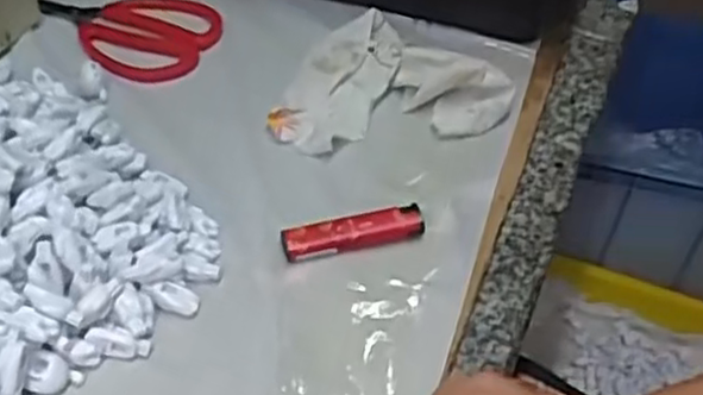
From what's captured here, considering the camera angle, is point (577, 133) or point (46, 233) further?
point (577, 133)

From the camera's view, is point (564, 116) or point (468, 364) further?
point (564, 116)

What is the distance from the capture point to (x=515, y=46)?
58.7 cm

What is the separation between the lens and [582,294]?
1.349 m

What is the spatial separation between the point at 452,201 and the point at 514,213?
0.124 ft

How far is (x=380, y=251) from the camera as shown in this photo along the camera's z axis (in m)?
0.433

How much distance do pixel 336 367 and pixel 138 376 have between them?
9.2 cm

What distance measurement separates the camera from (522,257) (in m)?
0.455

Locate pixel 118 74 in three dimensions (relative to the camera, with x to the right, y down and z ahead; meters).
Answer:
(-0.151, -0.080, 0.542)

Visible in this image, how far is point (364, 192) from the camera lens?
18.46 inches

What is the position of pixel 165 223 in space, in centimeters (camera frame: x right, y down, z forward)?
(-9.6, 1.3, 43.0)

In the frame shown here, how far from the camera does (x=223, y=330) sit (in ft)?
1.319

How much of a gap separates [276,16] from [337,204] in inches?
7.62

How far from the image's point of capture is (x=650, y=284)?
1325 millimetres

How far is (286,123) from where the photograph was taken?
49.9cm

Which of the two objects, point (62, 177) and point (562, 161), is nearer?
point (62, 177)

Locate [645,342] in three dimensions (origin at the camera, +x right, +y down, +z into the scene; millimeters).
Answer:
(476, 234, 1331)

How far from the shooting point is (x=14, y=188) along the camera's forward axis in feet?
1.339

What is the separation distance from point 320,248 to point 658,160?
1389 millimetres

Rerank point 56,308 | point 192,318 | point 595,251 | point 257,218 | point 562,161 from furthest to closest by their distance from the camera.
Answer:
point 595,251 → point 562,161 → point 257,218 → point 192,318 → point 56,308

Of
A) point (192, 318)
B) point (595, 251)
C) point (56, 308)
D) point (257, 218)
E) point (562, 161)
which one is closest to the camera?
point (56, 308)

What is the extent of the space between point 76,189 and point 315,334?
139 mm

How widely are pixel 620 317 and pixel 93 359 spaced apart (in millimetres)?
1126
